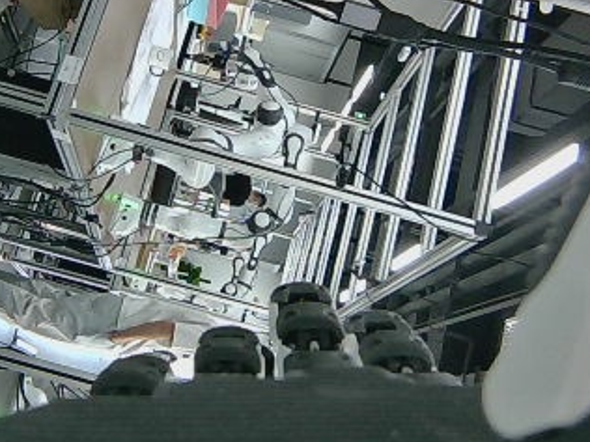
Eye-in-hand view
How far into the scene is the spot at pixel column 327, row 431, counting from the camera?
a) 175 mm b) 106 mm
a

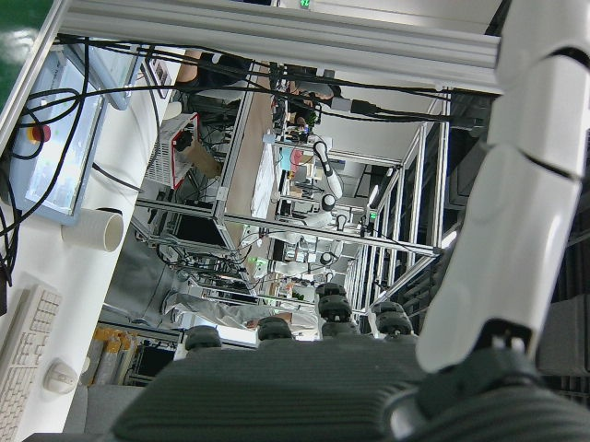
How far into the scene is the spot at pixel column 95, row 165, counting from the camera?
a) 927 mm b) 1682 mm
a

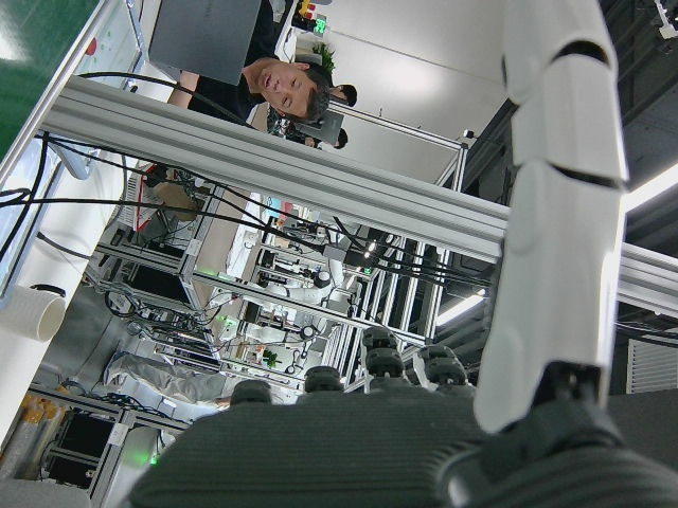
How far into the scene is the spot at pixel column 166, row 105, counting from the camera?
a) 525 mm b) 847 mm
a

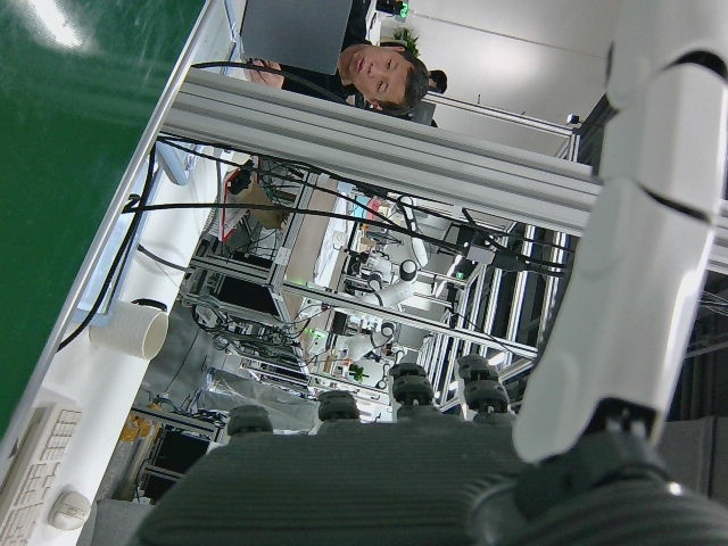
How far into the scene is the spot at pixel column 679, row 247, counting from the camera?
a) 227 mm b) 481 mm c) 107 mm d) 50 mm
c

